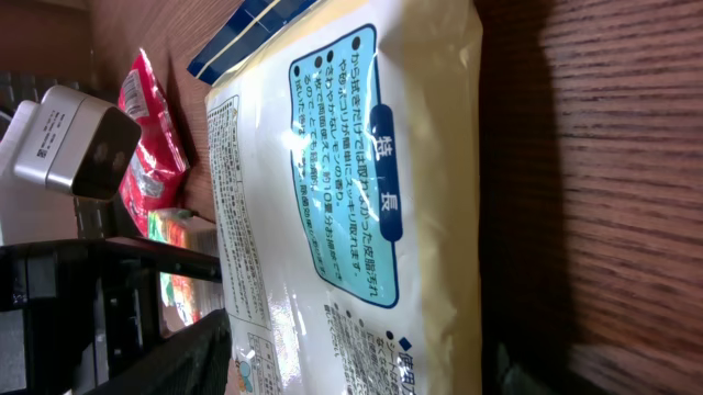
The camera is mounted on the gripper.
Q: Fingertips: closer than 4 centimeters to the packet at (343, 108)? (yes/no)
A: no
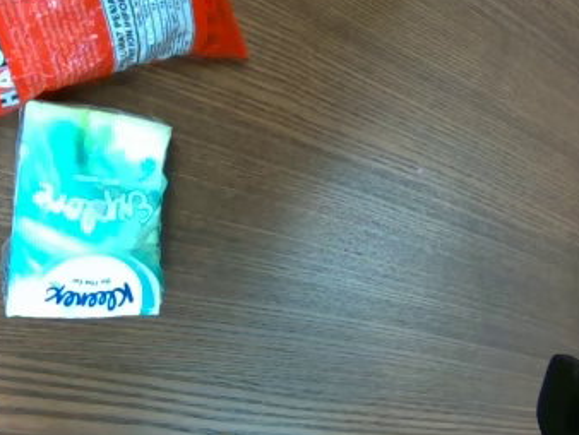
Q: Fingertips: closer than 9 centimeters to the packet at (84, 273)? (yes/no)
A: no
